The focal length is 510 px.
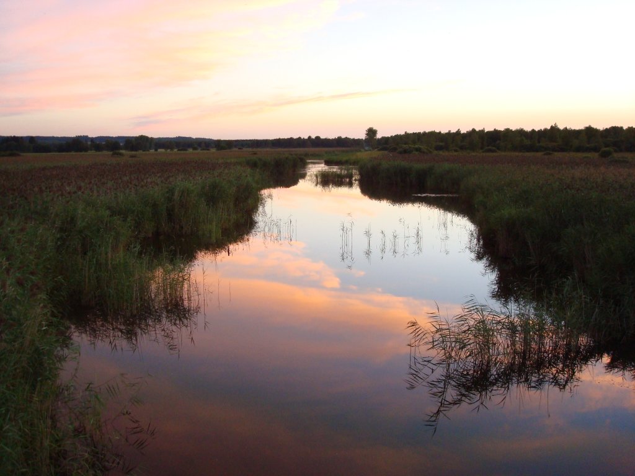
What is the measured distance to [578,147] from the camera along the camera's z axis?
48.8 m

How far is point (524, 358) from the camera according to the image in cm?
645

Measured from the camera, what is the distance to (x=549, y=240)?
442 inches

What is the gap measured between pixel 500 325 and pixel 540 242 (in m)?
4.78

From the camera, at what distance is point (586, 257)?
9.31 m

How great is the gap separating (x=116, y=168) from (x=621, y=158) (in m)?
30.1

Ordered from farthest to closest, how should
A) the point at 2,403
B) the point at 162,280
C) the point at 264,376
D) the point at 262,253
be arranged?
the point at 262,253 → the point at 162,280 → the point at 264,376 → the point at 2,403

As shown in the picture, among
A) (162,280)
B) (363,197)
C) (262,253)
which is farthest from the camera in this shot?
(363,197)

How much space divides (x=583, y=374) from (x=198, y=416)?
4615 millimetres

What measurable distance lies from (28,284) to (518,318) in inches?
245

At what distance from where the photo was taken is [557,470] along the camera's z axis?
460 cm

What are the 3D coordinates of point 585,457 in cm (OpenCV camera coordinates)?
(250, 205, 480)

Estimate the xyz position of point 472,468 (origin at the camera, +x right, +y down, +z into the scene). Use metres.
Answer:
(1.38, 2.07, 4.61)

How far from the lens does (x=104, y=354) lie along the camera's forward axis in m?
6.84

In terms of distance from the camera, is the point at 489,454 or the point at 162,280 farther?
the point at 162,280

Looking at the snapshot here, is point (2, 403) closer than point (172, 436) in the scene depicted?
Yes

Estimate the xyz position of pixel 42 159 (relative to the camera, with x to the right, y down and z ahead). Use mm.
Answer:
(-21238, -6058, 39750)

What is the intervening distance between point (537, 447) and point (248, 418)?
9.37 feet

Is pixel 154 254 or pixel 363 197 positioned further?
pixel 363 197

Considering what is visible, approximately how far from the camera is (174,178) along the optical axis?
1847 cm

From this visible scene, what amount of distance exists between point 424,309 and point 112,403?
5260 millimetres

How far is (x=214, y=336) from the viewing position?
25.0 feet

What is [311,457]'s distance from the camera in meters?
4.74
